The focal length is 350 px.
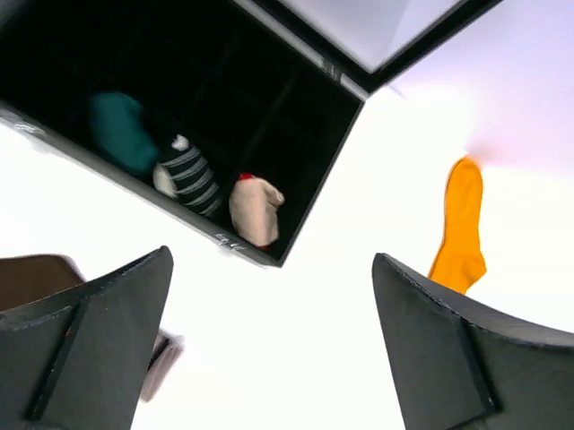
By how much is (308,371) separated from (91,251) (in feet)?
1.03

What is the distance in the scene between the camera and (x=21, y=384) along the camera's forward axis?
0.215 ft

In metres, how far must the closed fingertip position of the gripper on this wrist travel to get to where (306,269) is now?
0.34

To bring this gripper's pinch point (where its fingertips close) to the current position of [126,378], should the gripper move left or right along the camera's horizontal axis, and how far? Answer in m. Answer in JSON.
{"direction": "left", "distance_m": 0.043}

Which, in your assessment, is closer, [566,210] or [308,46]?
[308,46]

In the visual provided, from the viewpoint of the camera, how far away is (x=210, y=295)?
0.44 meters

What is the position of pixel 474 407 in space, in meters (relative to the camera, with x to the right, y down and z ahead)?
(0.038, 0.038, 0.070)

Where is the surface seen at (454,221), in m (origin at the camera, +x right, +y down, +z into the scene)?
(0.282, 0.007, 0.584)

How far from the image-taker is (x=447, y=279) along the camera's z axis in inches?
22.12

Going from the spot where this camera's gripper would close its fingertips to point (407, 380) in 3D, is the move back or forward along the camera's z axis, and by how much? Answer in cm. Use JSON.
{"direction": "back", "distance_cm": 4.2}

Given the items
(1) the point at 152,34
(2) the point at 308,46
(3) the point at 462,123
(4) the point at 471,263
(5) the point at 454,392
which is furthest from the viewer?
(4) the point at 471,263

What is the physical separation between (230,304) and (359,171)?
10.50 inches

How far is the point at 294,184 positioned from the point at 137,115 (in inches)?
7.77

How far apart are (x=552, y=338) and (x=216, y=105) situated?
1.335ft

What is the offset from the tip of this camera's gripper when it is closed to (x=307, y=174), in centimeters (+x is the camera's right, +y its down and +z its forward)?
(3.3, -7.2, 29.4)

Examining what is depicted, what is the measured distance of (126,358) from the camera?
0.11m

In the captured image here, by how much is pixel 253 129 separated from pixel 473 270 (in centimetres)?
43.3

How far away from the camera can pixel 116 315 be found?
0.10m

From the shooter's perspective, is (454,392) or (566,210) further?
(566,210)

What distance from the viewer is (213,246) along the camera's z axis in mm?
442

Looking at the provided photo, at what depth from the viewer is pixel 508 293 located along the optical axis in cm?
62.4

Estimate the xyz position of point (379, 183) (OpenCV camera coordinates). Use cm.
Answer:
(14.5, -5.2, 53.9)

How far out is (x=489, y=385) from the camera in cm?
6.5

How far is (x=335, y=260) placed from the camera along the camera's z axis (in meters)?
0.50

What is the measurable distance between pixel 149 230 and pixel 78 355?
352 millimetres

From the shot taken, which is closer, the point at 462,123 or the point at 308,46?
the point at 308,46

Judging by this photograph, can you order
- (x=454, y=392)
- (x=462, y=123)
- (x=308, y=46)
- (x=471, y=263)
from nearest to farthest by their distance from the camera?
(x=454, y=392)
(x=308, y=46)
(x=462, y=123)
(x=471, y=263)
